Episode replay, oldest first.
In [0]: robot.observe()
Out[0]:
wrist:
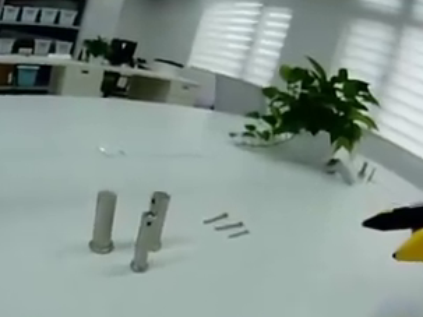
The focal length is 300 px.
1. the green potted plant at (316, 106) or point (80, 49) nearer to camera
the green potted plant at (316, 106)
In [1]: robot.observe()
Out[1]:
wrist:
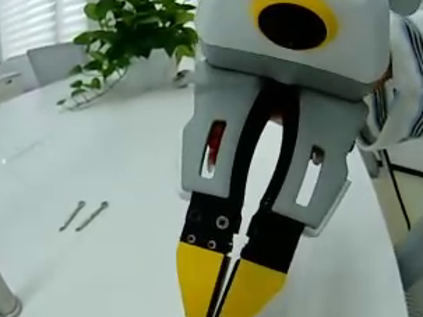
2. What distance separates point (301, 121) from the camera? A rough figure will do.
about 0.13m
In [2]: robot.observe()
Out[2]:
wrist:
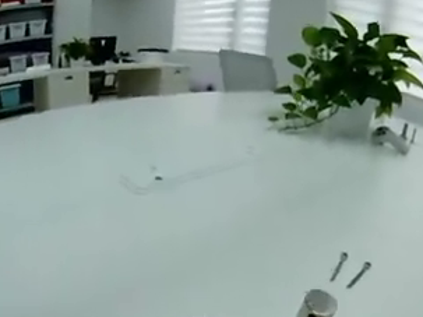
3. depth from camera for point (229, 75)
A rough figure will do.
about 1.37m
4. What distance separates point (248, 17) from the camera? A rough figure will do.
about 3.07m
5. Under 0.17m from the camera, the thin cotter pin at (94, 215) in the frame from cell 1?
nope
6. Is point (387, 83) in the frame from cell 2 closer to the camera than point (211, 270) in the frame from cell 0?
nope
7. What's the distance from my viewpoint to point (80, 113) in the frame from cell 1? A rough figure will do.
about 0.66m
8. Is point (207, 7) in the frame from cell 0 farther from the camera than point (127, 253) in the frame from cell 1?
yep
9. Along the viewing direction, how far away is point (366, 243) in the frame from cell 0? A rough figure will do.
about 0.51m
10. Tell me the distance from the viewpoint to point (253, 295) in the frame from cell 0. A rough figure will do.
about 0.29m
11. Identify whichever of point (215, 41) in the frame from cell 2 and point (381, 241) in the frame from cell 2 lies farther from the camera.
point (215, 41) in the frame from cell 2
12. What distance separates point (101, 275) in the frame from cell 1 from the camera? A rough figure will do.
about 0.21m
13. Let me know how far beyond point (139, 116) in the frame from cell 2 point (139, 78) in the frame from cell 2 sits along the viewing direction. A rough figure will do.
about 2.60m
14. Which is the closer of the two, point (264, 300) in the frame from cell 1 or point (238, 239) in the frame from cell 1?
point (264, 300) in the frame from cell 1
